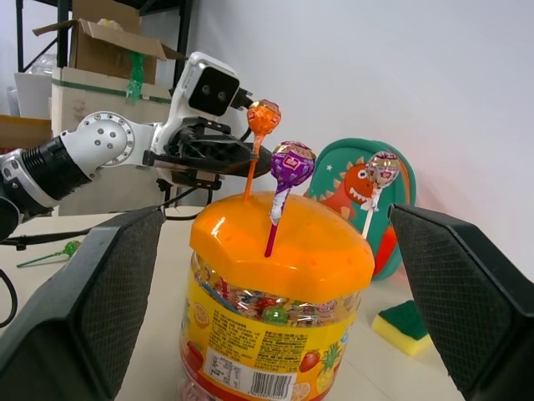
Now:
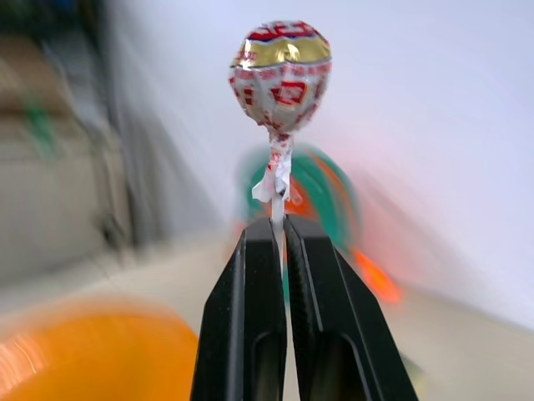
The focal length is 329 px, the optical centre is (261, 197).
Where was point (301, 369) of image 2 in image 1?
on the gripper
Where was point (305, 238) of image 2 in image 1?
on the gripper
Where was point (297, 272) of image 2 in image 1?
on the gripper
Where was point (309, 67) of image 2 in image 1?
moved
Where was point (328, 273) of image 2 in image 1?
on the gripper
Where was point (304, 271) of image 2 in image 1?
on the gripper
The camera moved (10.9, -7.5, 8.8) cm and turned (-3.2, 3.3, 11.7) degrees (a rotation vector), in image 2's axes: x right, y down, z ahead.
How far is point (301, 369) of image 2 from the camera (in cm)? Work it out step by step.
Match in image 1: it moves with the camera, so can't triangulate
Depth: about 6.7 cm
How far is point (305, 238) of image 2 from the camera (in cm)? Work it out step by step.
Match in image 1: it moves with the camera, so can't triangulate
Depth: about 7.7 cm
